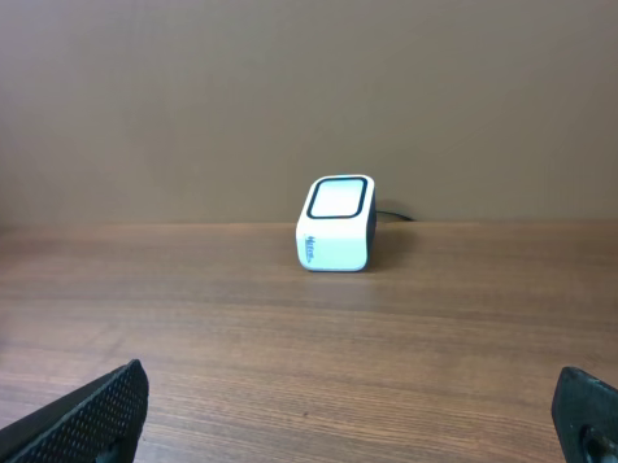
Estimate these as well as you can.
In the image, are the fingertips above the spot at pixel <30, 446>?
yes

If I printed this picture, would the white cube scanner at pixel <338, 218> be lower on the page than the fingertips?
no

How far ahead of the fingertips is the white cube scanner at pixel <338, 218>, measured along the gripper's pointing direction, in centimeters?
40.5

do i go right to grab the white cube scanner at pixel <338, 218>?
no

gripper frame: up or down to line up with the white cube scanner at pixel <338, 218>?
down

